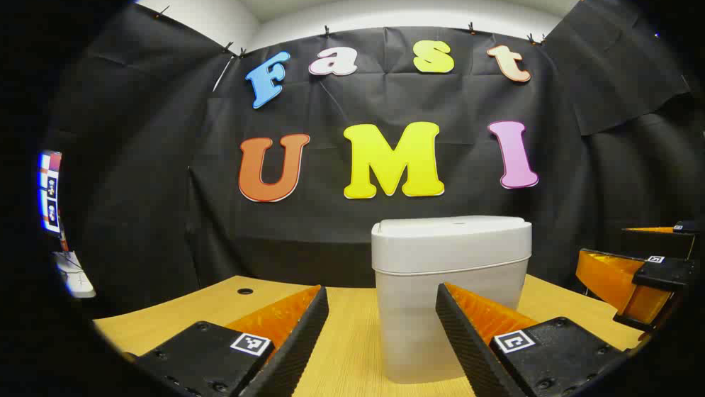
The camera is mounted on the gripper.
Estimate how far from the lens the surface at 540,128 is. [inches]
24.3
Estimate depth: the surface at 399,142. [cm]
74.2
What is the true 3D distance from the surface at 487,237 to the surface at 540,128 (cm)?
82.9
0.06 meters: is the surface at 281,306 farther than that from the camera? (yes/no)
Yes.
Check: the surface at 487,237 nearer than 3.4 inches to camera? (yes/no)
No.
